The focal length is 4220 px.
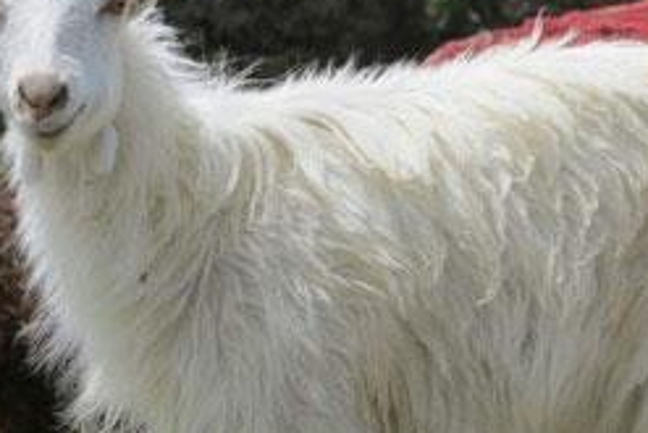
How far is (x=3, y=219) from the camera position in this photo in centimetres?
1254

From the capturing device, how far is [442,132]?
301 inches

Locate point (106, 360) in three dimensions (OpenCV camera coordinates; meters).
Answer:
(-0.39, 0.26, 7.57)

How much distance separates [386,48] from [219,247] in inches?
413

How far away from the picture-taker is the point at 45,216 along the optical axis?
754 centimetres

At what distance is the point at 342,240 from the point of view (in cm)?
745

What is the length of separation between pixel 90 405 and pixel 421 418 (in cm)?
66

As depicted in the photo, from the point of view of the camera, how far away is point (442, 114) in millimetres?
7721

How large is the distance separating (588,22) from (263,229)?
359cm

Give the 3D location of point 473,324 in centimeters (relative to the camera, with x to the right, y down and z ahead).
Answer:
(26, 19, 747)

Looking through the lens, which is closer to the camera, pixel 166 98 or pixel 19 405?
pixel 166 98

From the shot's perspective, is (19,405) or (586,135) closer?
(586,135)

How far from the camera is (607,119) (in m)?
7.64

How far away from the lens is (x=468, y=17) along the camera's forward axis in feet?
59.3

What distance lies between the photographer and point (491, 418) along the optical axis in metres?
7.49

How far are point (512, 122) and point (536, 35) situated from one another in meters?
0.59

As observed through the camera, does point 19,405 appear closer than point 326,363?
No

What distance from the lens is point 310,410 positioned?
728 cm

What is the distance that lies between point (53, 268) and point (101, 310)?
141 millimetres

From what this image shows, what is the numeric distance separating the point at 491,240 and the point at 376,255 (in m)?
0.22

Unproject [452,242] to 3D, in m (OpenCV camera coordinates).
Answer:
(0.23, 0.05, 7.49)
